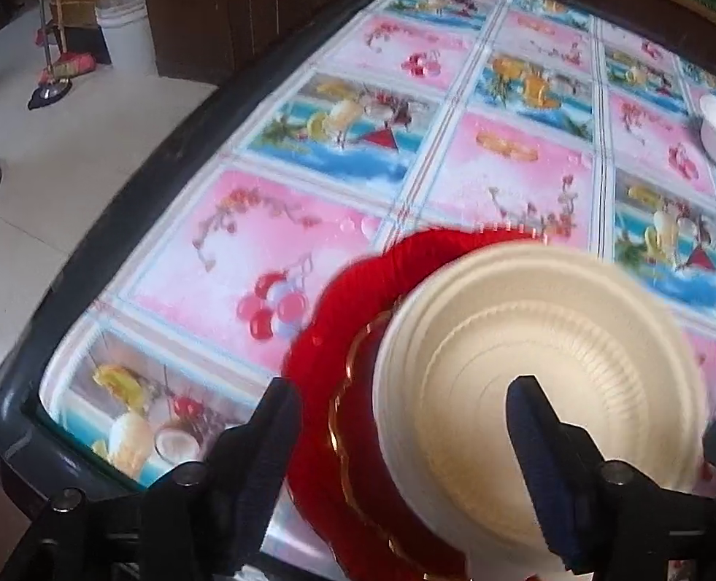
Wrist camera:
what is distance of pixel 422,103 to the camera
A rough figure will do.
Looks like 37 centimetres.
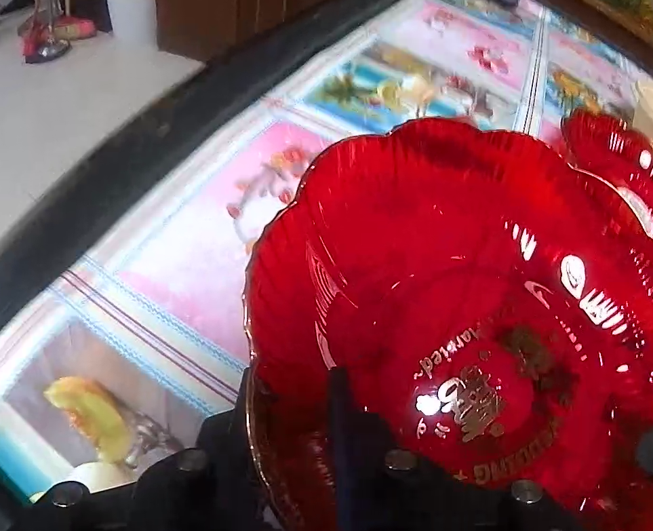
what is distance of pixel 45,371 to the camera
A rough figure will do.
Looks like 12 centimetres.
